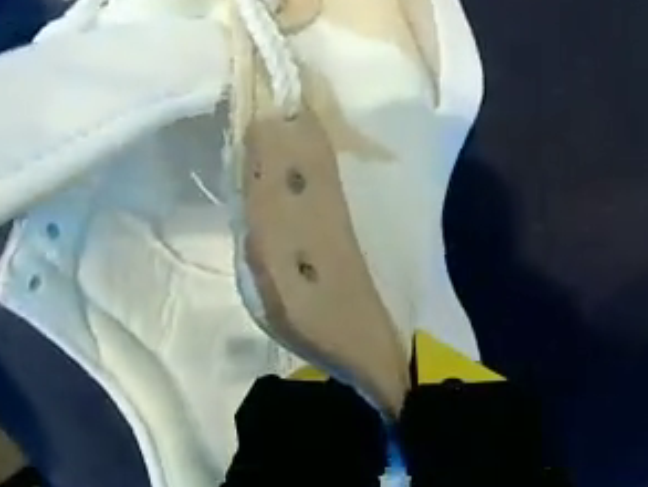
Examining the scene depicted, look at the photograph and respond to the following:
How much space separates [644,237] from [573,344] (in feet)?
0.237

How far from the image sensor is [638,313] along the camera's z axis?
0.221 m

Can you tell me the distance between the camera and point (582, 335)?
22.9 centimetres

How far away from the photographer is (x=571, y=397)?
23.4cm

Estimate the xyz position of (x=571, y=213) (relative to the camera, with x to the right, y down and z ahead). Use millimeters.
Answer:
(130, -12, 222)

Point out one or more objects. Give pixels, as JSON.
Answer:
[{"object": "white shoe", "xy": [169, 218]}]

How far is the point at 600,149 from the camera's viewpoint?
214mm

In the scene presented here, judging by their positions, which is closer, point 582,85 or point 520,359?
point 582,85

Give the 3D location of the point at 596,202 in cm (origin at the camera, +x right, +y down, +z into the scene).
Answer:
(14.5, -1.8, 21.8)

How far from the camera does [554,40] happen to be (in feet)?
0.693

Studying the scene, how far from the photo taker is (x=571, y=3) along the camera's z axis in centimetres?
20.6

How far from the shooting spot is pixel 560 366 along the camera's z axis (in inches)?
9.19

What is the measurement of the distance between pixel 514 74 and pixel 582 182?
0.229ft

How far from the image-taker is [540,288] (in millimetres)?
230

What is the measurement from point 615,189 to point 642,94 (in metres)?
0.058
